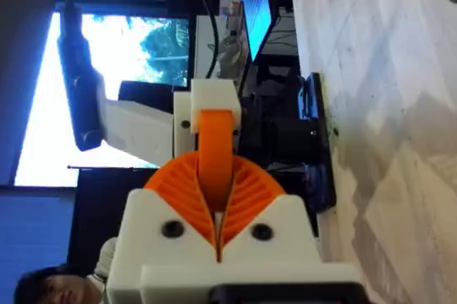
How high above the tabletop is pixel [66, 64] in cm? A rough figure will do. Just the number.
30
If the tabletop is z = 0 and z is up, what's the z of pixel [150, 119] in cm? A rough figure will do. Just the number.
22
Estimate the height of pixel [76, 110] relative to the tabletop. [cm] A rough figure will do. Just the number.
30
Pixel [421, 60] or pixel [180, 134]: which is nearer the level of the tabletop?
pixel [421, 60]
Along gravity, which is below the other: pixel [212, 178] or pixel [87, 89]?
pixel [212, 178]
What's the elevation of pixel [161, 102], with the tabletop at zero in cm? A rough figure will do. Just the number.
22
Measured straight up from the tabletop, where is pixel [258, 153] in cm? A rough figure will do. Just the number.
10
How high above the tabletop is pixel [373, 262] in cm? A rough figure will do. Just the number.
0
